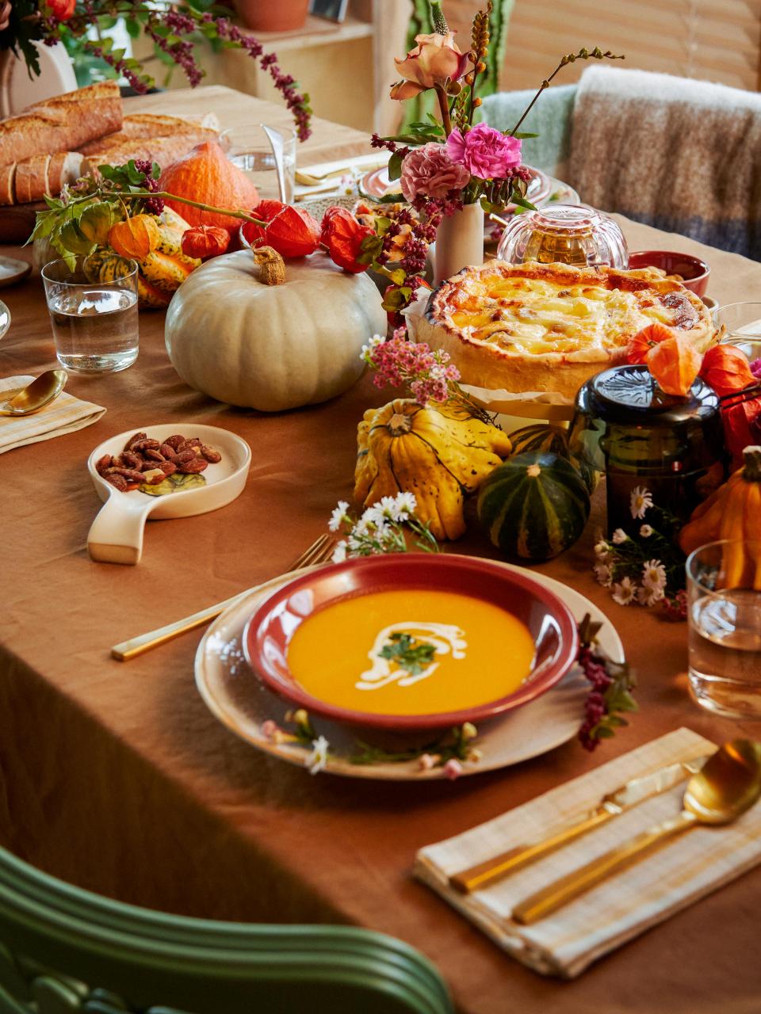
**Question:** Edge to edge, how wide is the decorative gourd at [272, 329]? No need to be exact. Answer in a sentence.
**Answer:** It's about 0.2 m across.

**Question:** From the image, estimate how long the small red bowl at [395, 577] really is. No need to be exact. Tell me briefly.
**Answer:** Around 0.2 m, longest side.

